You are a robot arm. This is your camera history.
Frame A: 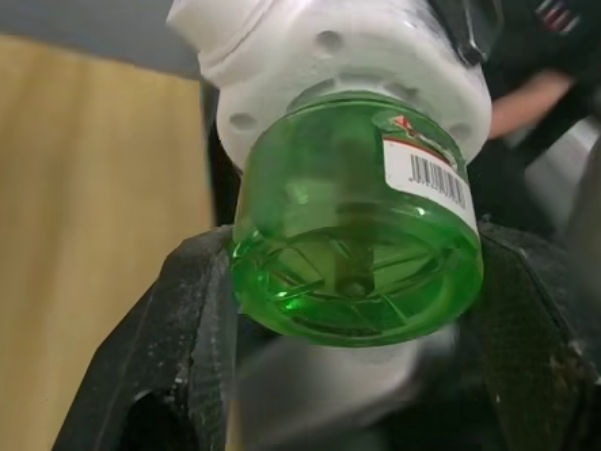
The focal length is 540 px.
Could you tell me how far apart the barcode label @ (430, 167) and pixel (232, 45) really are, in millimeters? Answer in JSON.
{"result_mm": 47}

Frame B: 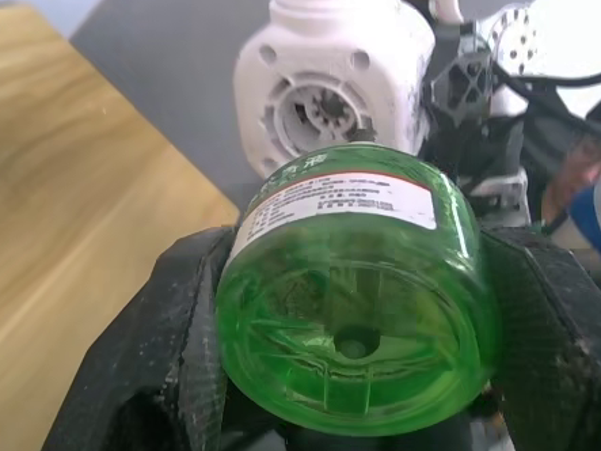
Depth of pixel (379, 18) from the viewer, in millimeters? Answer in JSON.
{"result_mm": 135}

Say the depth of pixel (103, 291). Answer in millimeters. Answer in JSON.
{"result_mm": 371}

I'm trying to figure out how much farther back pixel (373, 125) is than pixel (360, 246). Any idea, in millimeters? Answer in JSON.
{"result_mm": 67}

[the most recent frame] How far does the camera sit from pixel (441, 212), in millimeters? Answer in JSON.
{"result_mm": 83}

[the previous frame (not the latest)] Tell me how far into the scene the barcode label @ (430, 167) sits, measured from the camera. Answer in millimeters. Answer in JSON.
{"result_mm": 83}

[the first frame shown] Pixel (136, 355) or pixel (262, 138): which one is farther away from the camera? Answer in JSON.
{"result": "pixel (262, 138)"}

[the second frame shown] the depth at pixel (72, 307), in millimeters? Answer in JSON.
{"result_mm": 342}

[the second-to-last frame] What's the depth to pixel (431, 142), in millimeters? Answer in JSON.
{"result_mm": 88}

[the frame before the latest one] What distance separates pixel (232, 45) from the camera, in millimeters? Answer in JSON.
{"result_mm": 103}

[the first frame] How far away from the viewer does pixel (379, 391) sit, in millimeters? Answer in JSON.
{"result_mm": 387}

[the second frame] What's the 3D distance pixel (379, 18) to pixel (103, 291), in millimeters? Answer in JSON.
{"result_mm": 299}

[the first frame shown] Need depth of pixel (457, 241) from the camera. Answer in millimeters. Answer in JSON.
{"result_mm": 80}

